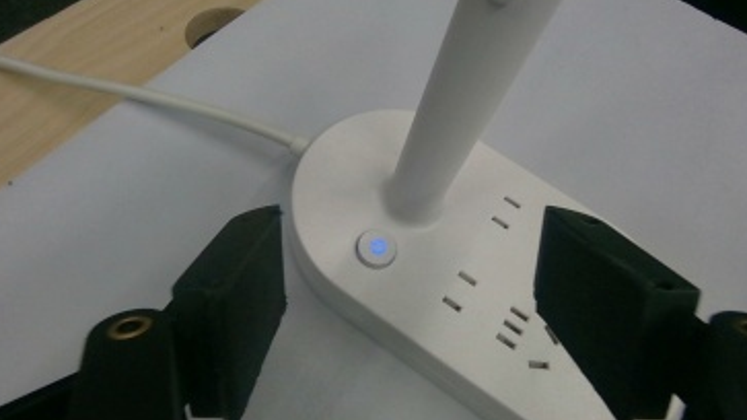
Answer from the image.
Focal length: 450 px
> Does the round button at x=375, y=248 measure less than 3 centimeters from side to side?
yes
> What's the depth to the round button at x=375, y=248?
about 0.175 meters
